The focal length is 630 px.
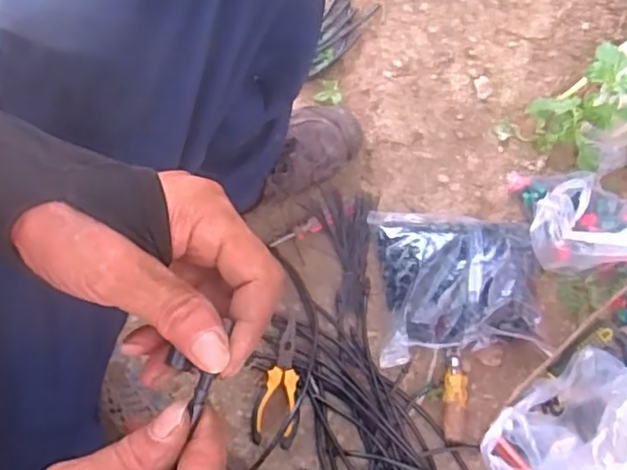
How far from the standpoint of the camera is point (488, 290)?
748 millimetres

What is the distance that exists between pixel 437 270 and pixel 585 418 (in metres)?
0.24

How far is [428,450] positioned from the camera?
2.466 feet

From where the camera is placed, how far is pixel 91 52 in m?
0.34

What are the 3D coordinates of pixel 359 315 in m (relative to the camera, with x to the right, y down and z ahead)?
(0.058, 0.102, 0.801)

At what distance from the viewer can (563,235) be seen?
28.18 inches

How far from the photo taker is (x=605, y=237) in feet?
2.33

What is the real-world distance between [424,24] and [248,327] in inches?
28.47

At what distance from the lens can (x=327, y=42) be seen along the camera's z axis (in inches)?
34.32

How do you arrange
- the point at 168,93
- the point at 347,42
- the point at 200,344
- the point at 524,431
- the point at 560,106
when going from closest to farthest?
the point at 200,344
the point at 168,93
the point at 524,431
the point at 560,106
the point at 347,42

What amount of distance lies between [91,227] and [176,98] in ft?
0.50

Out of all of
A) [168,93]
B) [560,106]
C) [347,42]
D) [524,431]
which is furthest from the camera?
[347,42]

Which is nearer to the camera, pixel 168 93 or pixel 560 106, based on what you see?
pixel 168 93

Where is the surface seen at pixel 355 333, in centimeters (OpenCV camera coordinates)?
(5.3, 12.5, 79.2)

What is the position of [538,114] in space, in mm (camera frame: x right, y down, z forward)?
(294, -157, 826)

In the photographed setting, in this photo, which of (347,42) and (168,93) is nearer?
(168,93)

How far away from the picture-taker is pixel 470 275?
2.471ft

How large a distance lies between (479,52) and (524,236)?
27.4 cm

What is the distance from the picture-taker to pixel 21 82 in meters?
0.35

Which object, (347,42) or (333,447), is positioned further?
(347,42)

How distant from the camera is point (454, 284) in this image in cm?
75.4

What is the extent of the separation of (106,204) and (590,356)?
25.61 inches

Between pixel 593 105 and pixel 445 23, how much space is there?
248 millimetres
